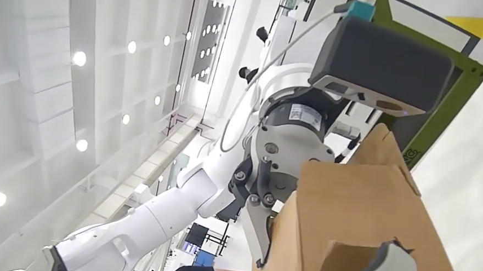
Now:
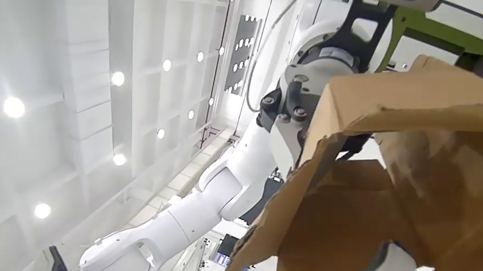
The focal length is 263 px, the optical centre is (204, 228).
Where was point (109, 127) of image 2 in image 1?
[70, 110]
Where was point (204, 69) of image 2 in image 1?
[171, 54]
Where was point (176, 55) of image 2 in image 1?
[142, 36]
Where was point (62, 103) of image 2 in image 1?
[17, 82]
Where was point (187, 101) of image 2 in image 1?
[153, 85]
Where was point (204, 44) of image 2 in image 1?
[170, 28]
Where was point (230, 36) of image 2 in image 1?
[197, 21]
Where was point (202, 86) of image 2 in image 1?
[168, 71]
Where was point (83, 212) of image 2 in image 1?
[42, 200]
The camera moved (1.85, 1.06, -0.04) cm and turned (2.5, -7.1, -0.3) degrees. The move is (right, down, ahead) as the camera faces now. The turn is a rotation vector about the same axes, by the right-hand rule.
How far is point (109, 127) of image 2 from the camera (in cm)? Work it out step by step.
In image 1: (70, 110)
Lens distortion: small
Corrected for the turn = (70, 110) rotated by (-2.5, 7.1, 0.3) degrees = (111, 129)
Shift in x = 111 - 109 = 2 px, too small to triangulate
Depth ≈ 478.8 cm
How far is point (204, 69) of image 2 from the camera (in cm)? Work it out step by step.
In image 1: (171, 54)
Lens distortion: small
Corrected for the turn = (171, 54) rotated by (-2.5, 7.1, 0.3) degrees = (205, 71)
Shift in y = 71 - 69 = 2 px, too small to triangulate
Depth ≈ 612.4 cm
